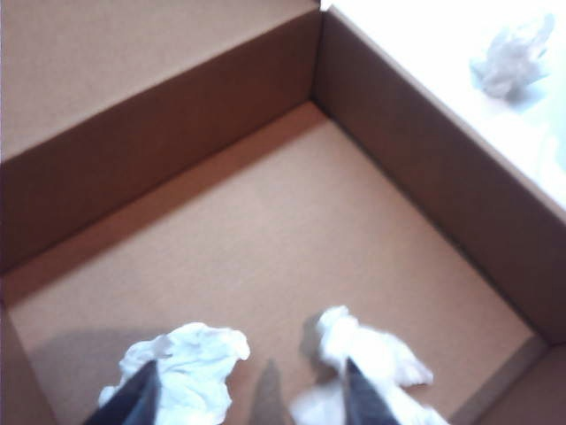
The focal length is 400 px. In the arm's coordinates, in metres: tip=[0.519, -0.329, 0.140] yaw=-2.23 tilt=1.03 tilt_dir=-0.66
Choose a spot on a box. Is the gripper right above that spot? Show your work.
Box: pixel (233, 164)
Where the gripper would land: (265, 406)
Error right in the picture ~ -0.023 m
Error up in the picture ~ 0.118 m
Picture right, in the arm's axes = (cos(yaw), sin(yaw)) = (cos(-2.23), sin(-2.23)) = (-0.612, -0.790)
Picture up, in the arm's axes = (-sin(yaw), cos(yaw)) = (0.790, -0.612)
Move = error right * picture right + error up * picture up = -0.023 * (-0.612, -0.790) + 0.118 * (0.790, -0.612) = (0.107, -0.054) m
Target = tip + move = (0.519, -0.329) + (0.107, -0.054) = (0.626, -0.383) m
Distance to move = sqrt(0.107**2 + (-0.054)**2) = 0.120 m
Lined up (within 0.02 m)? 0.120 >= 0.02, so no
